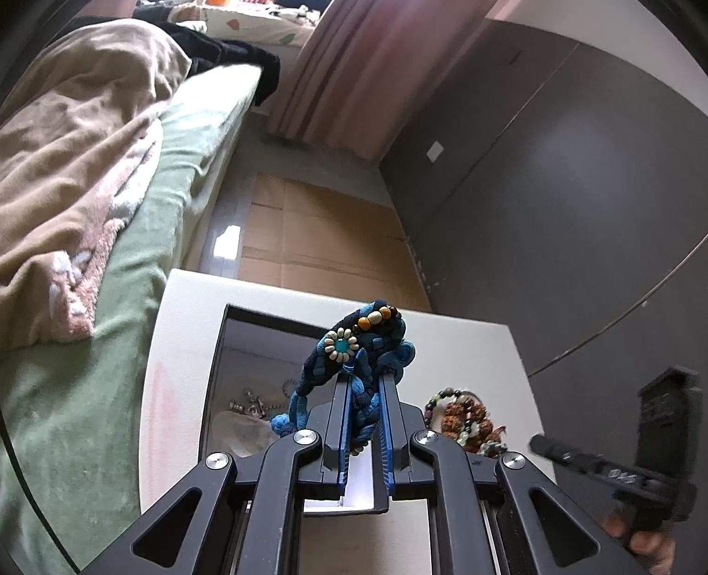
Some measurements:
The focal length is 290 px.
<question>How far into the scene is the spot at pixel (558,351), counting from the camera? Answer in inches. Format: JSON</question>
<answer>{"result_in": 22.7}</answer>
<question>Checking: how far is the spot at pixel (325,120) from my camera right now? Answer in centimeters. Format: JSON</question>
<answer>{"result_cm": 129.4}</answer>
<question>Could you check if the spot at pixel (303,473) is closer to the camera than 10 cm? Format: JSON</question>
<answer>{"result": true}</answer>
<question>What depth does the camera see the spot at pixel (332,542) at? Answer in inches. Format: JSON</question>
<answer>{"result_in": 5.5}</answer>
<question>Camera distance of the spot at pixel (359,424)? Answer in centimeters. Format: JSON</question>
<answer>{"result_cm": 10.3}</answer>
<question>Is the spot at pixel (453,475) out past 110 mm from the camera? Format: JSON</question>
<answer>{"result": false}</answer>
